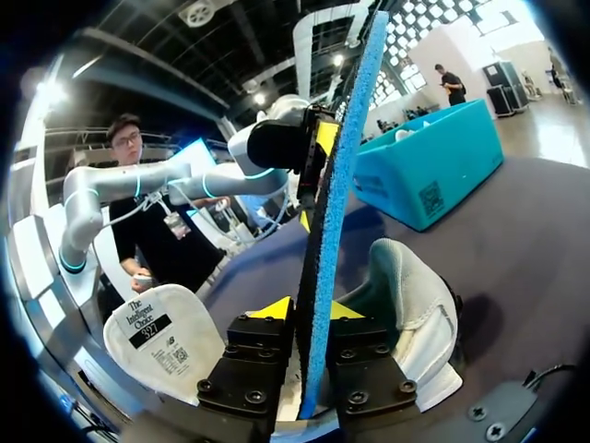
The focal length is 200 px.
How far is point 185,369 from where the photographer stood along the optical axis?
90 mm

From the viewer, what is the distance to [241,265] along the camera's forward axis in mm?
725

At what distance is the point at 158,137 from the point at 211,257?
6235mm

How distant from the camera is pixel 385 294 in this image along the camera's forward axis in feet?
0.34

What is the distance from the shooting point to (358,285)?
0.26 meters

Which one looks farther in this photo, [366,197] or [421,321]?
[366,197]

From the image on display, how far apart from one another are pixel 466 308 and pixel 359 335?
0.14 m

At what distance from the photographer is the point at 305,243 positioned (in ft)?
1.75

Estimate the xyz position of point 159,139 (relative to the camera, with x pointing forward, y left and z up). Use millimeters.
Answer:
(4440, 4843, 2827)

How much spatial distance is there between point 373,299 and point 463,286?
4.79 inches

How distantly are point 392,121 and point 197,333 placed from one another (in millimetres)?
8096

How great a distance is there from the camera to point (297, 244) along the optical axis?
22.36 inches

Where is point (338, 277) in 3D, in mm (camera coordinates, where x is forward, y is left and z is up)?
(304, -49, -81)

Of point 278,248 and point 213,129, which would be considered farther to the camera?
point 213,129

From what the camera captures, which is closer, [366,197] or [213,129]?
[366,197]

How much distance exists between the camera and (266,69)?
4.64 metres

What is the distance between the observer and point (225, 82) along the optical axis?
14.327ft

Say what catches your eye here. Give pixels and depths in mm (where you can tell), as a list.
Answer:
- shoe [407, 294]: 78 mm
- insole [336, 185]
